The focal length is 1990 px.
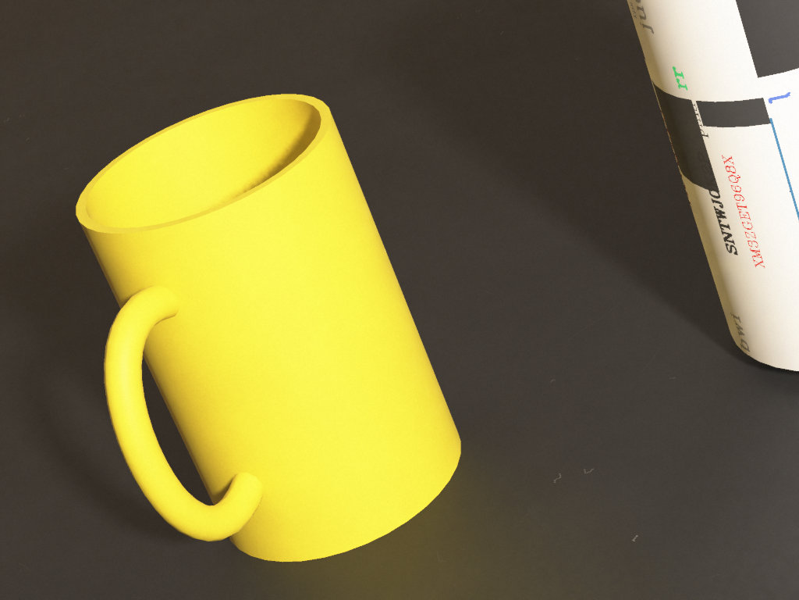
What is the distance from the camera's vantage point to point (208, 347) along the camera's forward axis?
549mm

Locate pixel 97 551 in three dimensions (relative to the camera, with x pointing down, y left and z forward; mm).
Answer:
(79, 95, 628)

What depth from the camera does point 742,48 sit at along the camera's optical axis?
0.516m

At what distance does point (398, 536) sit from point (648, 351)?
102 millimetres

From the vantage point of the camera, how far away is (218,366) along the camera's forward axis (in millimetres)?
552

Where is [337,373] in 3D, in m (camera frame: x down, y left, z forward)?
(0.021, 0.017, 0.558)

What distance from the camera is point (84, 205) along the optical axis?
565mm

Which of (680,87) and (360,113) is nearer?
(680,87)

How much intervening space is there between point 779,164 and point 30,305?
38.2cm

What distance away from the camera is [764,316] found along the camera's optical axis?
0.565m

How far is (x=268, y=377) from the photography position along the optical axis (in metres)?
0.552

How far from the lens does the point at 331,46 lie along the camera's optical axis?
3.152ft

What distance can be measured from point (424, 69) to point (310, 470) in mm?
361

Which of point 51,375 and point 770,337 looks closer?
point 770,337

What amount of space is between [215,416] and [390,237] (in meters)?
0.204

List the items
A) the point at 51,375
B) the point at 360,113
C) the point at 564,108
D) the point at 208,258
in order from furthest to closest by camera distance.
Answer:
the point at 360,113 > the point at 564,108 > the point at 51,375 > the point at 208,258

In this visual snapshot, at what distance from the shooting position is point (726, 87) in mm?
525
